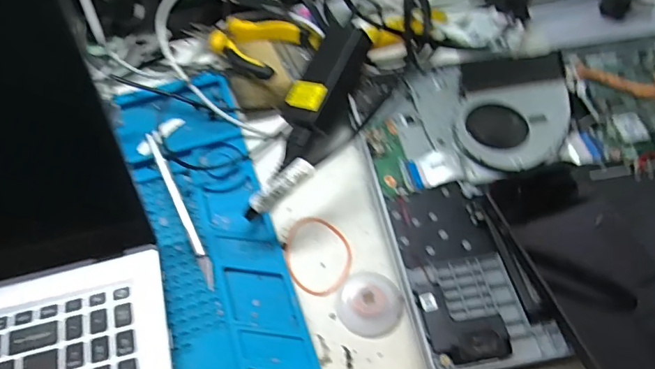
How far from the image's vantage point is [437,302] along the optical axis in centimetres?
30.7

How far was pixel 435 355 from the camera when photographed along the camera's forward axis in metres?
0.297

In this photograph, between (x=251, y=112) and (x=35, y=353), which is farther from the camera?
(x=251, y=112)

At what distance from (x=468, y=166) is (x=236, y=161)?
0.181 meters

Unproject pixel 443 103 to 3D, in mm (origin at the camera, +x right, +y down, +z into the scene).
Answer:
(95, -67, 397)

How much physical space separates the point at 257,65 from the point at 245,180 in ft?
0.322

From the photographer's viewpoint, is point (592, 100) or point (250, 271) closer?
point (250, 271)

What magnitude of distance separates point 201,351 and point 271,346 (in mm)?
46

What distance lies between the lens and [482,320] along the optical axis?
30.8 cm

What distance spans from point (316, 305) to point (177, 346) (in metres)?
0.098

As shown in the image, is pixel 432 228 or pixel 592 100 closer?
pixel 432 228

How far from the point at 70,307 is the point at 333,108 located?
0.239m

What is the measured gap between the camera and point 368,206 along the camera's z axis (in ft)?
1.212

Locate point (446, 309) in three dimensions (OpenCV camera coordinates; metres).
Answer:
(0.073, 0.078, 0.307)

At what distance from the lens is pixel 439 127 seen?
386mm

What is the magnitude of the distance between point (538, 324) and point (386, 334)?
0.093 m

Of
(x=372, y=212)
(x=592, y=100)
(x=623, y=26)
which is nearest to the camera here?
(x=372, y=212)

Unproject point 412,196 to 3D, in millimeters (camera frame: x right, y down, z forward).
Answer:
(61, 8, 353)

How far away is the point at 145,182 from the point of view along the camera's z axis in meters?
0.367

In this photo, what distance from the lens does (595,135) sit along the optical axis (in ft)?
1.271

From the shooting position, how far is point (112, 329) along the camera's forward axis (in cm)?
29.2

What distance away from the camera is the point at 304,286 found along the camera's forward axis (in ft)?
1.107

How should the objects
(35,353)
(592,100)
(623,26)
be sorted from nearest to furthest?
(35,353)
(592,100)
(623,26)
